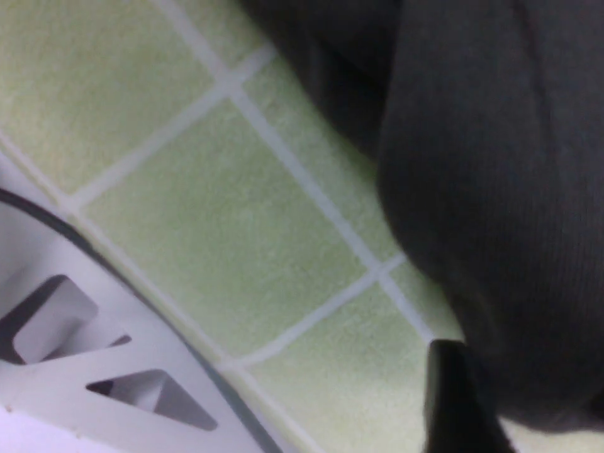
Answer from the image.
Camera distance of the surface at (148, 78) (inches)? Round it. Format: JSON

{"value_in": 4}

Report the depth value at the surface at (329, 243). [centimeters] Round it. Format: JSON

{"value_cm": 12}

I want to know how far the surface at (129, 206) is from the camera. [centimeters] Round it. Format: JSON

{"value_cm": 11}

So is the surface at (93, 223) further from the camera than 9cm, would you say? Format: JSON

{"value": true}

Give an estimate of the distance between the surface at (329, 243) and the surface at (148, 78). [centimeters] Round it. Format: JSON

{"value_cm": 5}

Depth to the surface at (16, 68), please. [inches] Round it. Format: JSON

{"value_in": 4}

